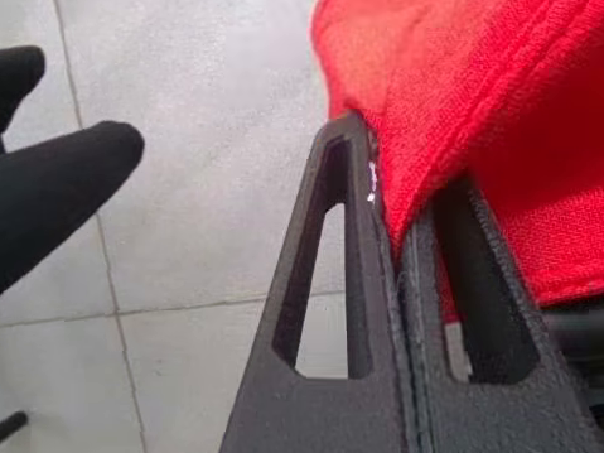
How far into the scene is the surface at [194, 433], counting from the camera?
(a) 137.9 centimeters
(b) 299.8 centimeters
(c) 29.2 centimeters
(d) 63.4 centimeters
(a)
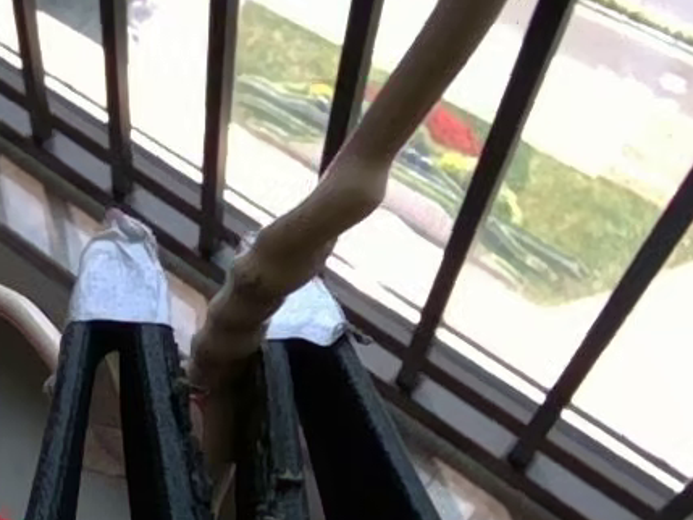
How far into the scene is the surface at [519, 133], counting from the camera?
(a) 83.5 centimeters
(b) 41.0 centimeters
(a)
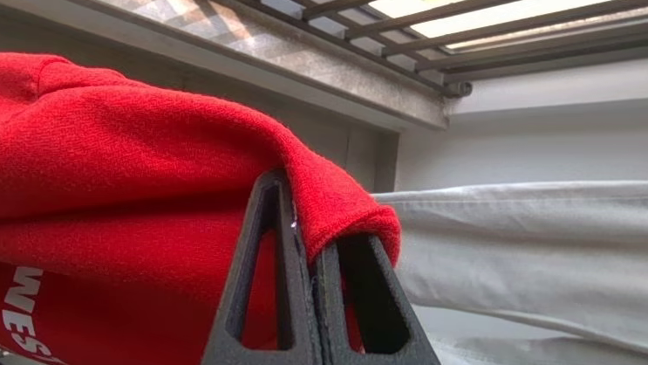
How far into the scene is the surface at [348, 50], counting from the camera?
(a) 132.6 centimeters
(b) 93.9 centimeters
(a)
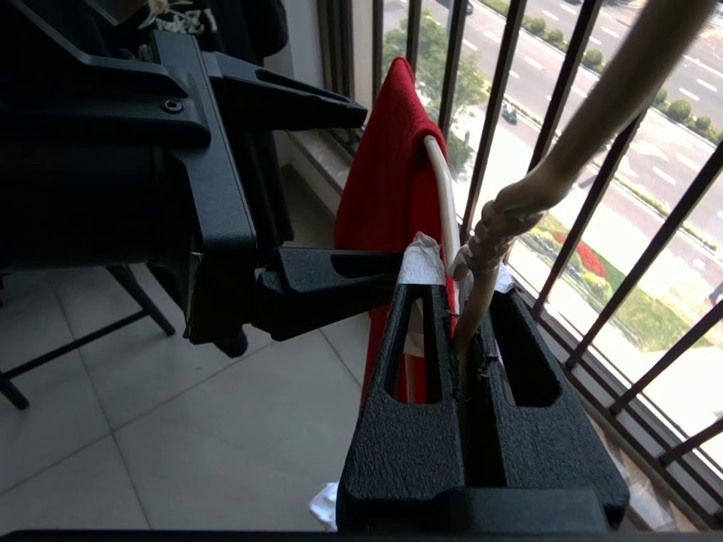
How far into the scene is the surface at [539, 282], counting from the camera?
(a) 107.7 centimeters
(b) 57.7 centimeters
(a)
